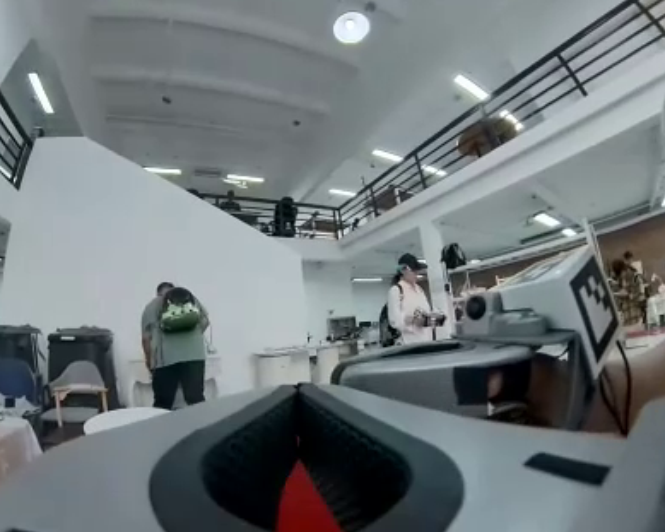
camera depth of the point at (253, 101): 13.7 feet
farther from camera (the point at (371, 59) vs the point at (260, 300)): the point at (371, 59)
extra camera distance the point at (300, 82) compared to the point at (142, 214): 5.1 feet
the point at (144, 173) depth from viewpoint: 8.3 feet
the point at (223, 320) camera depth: 8.7 feet
